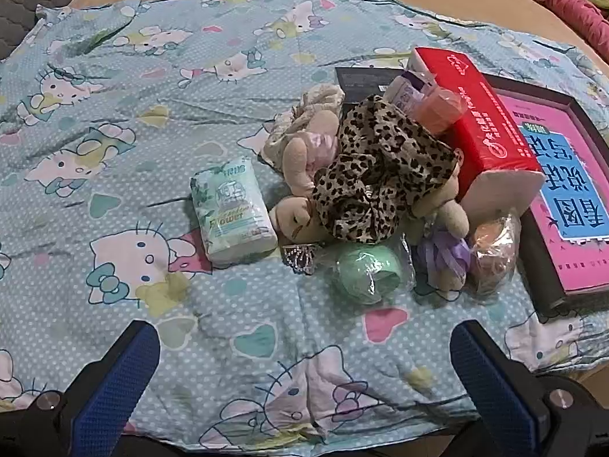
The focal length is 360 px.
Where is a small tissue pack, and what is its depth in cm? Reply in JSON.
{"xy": [233, 212], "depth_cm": 26.4}
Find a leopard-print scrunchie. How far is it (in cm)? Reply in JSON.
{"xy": [380, 177], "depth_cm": 24.5}
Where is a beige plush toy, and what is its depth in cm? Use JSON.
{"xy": [305, 160], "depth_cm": 26.4}
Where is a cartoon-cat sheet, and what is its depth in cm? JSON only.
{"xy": [40, 142], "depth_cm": 31.9}
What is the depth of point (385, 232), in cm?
24.0
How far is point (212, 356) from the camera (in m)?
0.227
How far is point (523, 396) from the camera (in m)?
0.066
